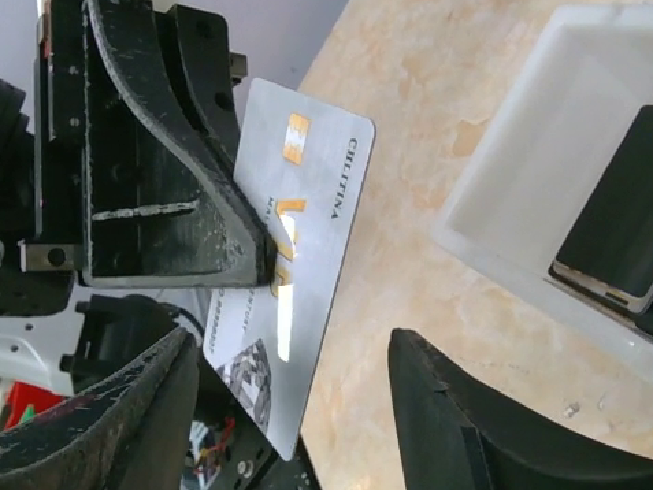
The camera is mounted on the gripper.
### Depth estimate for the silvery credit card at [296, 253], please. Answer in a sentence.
That's 5.5 in.

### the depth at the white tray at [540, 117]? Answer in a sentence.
I'd say 10.9 in.

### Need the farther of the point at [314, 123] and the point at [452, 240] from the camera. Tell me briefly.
Probably the point at [452, 240].

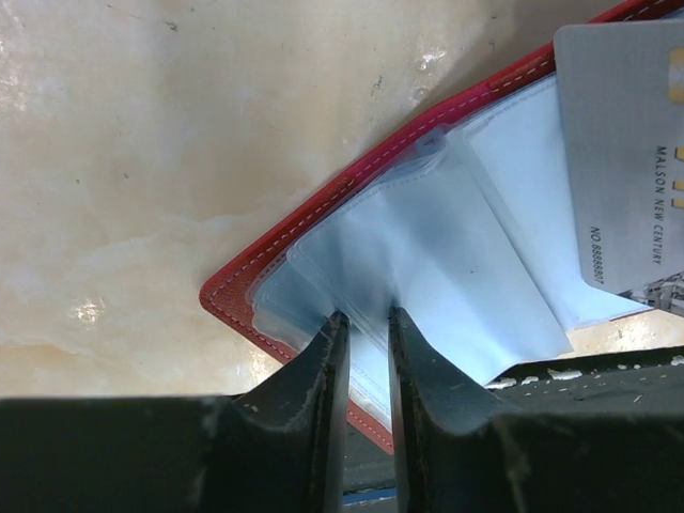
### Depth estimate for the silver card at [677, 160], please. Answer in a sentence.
That's 3.8 in.

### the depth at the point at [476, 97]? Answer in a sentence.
I'd say 4.7 in.

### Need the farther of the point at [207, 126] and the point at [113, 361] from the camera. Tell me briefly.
Probably the point at [113, 361].

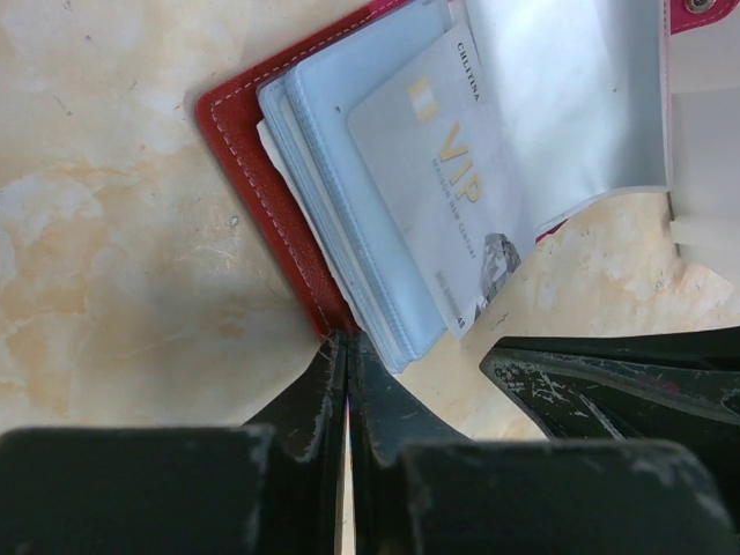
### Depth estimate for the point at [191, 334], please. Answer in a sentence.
That's 5.0 in.

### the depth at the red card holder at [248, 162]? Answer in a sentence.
I'd say 4.8 in.

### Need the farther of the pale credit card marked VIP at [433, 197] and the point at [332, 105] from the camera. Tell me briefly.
Probably the pale credit card marked VIP at [433, 197].

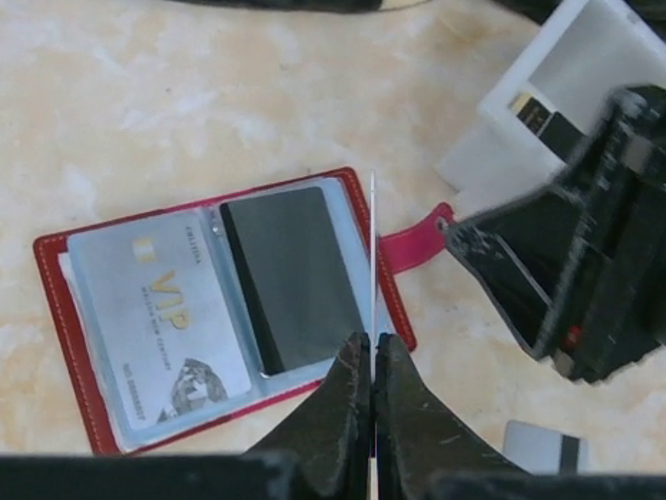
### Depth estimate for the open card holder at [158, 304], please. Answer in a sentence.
That's 11.0 in.

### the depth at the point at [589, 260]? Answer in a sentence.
I'd say 7.7 in.

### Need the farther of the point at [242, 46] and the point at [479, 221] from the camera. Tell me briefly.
Probably the point at [242, 46].

